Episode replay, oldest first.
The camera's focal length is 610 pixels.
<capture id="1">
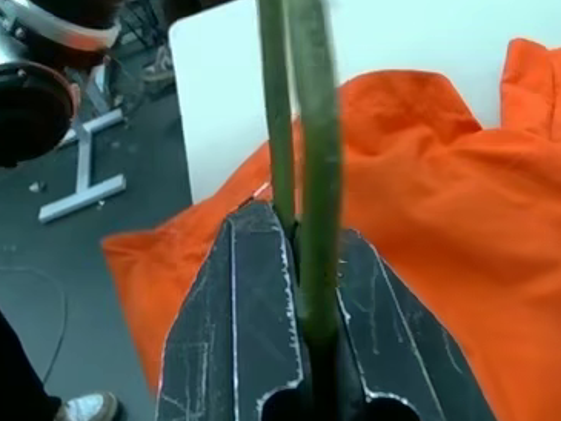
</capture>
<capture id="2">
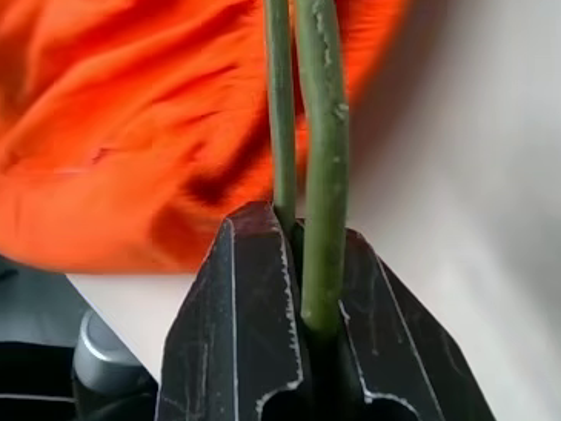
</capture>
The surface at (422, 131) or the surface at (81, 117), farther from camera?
The surface at (81, 117).
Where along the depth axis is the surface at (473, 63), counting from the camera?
Roughly 13.5cm.
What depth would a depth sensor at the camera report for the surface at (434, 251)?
Roughly 14.1cm.
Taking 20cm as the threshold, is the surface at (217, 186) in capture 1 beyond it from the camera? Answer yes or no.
Yes.
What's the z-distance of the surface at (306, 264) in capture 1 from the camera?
Roughly 6.7cm.
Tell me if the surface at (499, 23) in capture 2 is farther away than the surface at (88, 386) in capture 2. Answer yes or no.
No.
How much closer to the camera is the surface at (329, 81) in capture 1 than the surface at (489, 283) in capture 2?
7.1cm.
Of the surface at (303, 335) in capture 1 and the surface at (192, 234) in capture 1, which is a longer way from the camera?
The surface at (192, 234) in capture 1.
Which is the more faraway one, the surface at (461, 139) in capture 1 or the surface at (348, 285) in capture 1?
The surface at (461, 139) in capture 1.
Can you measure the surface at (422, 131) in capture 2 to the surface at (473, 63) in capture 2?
Roughly 1.9cm.
